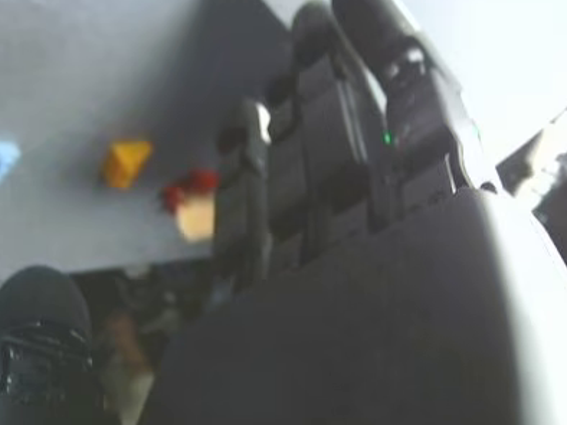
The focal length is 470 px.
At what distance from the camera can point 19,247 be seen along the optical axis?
1.304 ft

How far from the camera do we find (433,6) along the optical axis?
21.2 centimetres

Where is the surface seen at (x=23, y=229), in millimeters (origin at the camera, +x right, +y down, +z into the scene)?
(-213, 14, 381)

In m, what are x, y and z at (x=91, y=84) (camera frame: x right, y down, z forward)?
(-0.120, -0.080, 0.286)

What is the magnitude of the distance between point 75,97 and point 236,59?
0.122 m

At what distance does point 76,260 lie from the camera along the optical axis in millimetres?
483

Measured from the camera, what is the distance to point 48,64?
0.254m

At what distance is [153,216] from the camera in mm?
503

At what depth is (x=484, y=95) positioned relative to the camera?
203 mm

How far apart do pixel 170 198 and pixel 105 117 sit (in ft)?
0.531

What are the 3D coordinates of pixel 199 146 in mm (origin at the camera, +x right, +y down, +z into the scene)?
(-78, -61, 432)

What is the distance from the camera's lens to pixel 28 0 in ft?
0.709

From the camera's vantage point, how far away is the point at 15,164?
1.013 feet

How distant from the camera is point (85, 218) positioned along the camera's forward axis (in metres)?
0.423

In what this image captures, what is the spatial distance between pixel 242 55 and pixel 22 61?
159 millimetres
